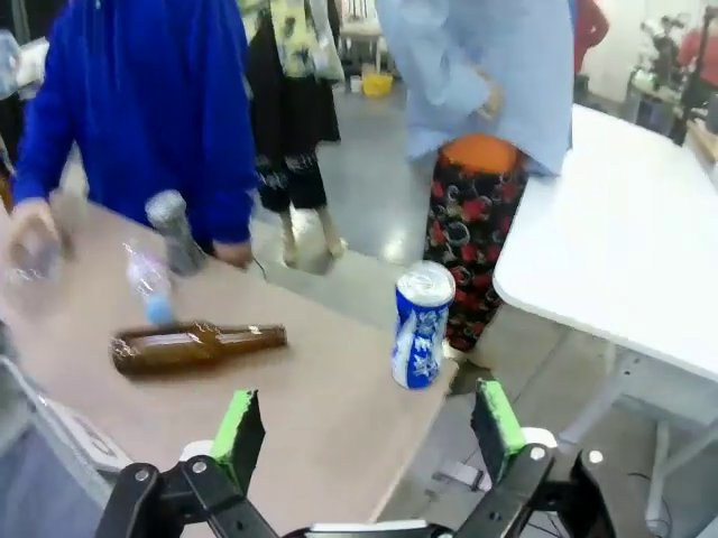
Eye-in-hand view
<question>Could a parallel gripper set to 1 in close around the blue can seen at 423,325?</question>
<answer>no</answer>
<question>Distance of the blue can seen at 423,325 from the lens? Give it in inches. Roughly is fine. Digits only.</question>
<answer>14</answer>
